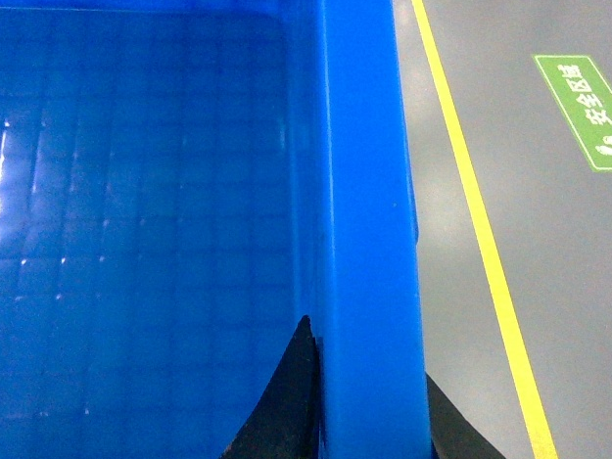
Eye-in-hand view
Operator: Compute the depth of the surface at 383,364 in camera coordinates.
Robot: 0.065 metres
Operator: Would you say the surface at 209,392 lies more than 0.4 metres from where the camera is?
Robot: no
Operator: Find the depth of the surface at 355,193.
Robot: 0.071 metres
Operator: How far does the camera sit from the surface at 123,235?
Robot: 0.228 metres
Operator: What's the camera depth reading for the surface at 517,413?
Robot: 1.067 metres
Operator: What's the camera's distance to the surface at 118,270?
Robot: 0.222 metres
